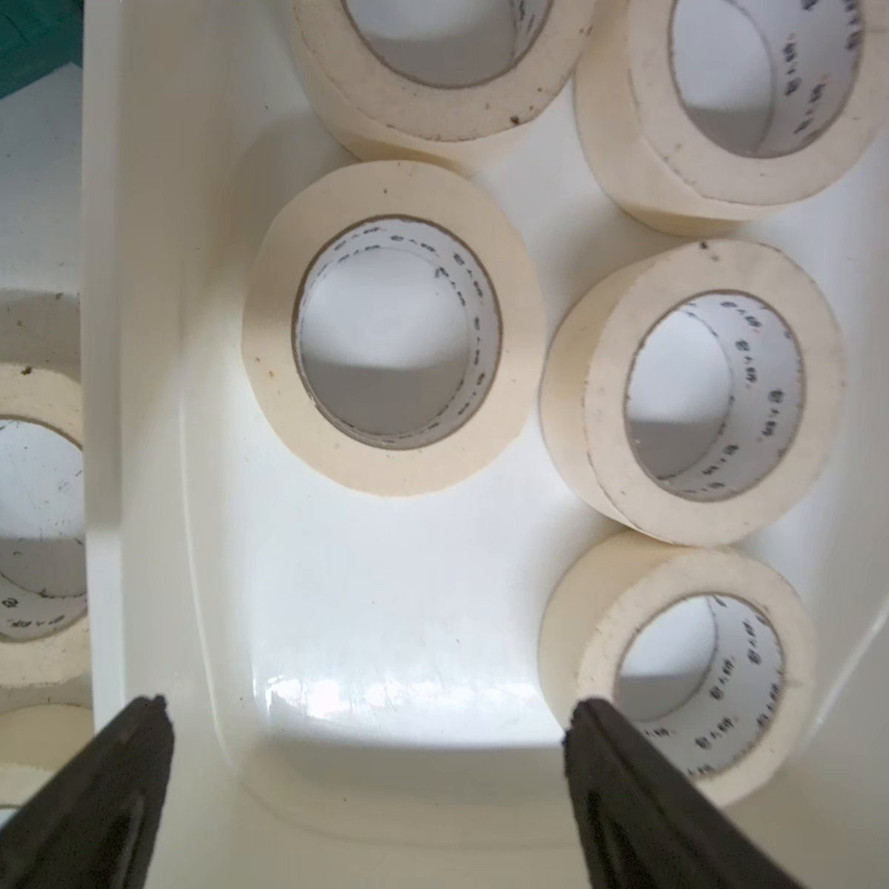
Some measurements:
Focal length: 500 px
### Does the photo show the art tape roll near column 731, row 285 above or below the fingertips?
above

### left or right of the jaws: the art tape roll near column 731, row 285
right

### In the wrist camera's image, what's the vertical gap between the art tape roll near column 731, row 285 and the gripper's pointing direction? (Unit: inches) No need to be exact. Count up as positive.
+2

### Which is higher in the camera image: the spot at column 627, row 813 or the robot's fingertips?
the robot's fingertips

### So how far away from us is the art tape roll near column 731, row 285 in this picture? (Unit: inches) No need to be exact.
8

